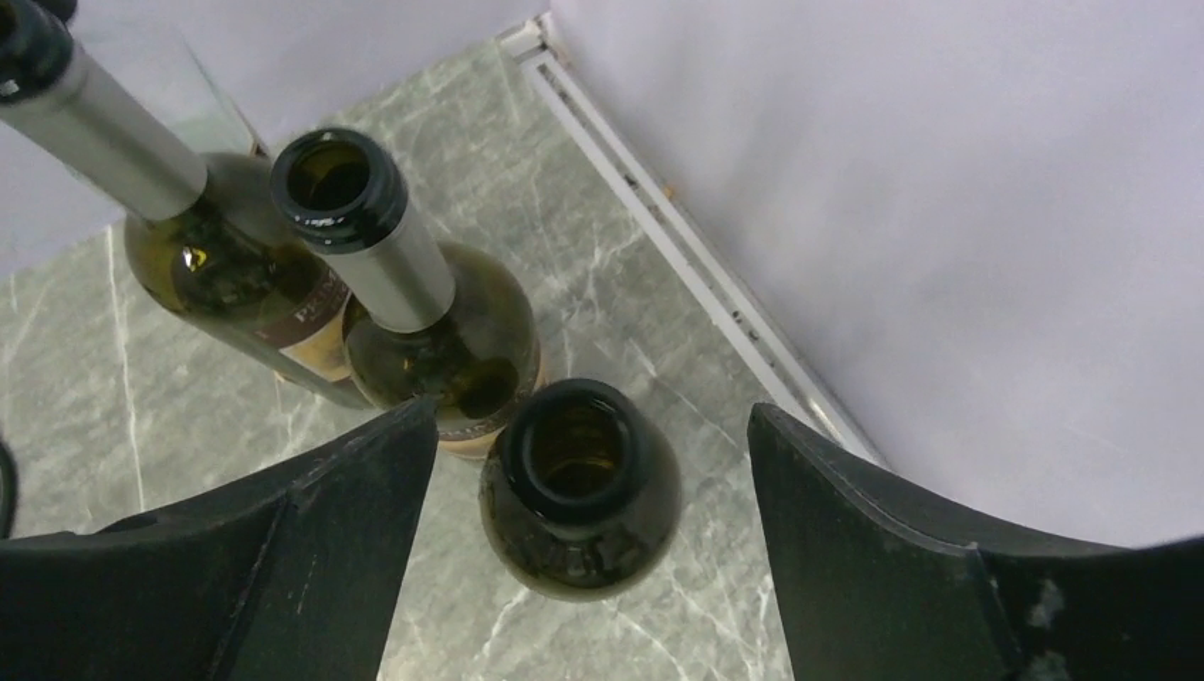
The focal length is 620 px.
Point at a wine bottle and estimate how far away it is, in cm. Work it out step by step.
Location: (223, 266)
Opposite edges: (134, 277), (218, 153)
Size in the image = sqrt((218 - 134)^2 + (277 - 153)^2) = 150 px
True size: about 5.9 cm
Distance from the camera = focal length * true size / size in the image = 620 * 5.9 / 150 = 24.4 cm
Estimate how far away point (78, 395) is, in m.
0.407
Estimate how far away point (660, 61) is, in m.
0.423
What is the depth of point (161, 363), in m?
0.416
